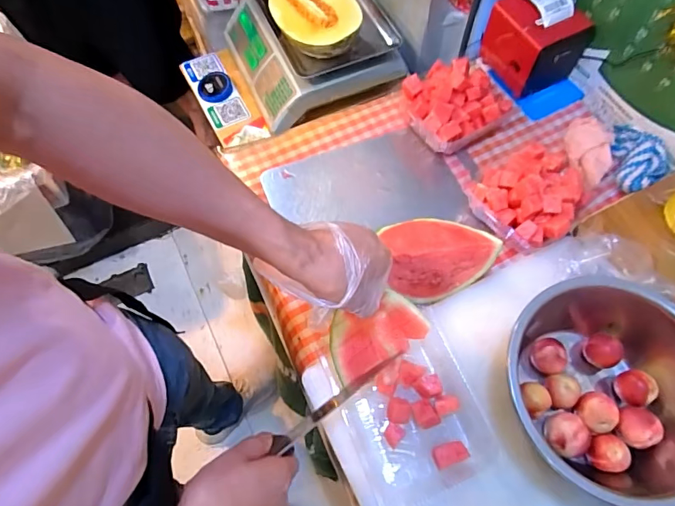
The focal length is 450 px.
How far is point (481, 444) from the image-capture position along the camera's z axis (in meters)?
0.520

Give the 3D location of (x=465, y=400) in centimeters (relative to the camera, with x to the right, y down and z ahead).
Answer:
(15.6, 18.0, 55.0)

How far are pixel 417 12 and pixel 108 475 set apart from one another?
1039mm

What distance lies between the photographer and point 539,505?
1.680 feet

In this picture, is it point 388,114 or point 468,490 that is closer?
point 468,490

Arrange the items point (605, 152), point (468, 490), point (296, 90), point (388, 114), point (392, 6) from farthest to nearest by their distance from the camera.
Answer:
point (392, 6), point (296, 90), point (388, 114), point (605, 152), point (468, 490)

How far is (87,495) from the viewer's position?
33.0 centimetres

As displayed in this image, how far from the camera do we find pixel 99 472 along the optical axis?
1.128 feet

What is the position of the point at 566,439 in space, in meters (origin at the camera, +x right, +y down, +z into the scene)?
(0.257, 0.209, 0.505)

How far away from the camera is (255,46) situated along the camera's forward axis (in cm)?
103.6

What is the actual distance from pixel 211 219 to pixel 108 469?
0.212 meters

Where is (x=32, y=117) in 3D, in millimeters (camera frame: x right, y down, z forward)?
(-189, -84, 280)

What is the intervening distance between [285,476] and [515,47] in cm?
73.4

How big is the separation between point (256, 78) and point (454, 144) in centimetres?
52.6

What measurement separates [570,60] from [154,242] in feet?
4.582

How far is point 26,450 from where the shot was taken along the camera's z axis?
28.4cm

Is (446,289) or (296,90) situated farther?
(296,90)

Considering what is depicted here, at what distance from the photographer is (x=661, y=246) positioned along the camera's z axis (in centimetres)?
65.7

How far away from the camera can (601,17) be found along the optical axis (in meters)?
0.729

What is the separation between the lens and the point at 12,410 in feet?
0.922

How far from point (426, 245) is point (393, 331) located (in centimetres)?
12.6

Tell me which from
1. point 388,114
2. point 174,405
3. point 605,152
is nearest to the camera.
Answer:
point 174,405

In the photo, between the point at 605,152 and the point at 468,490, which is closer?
the point at 468,490
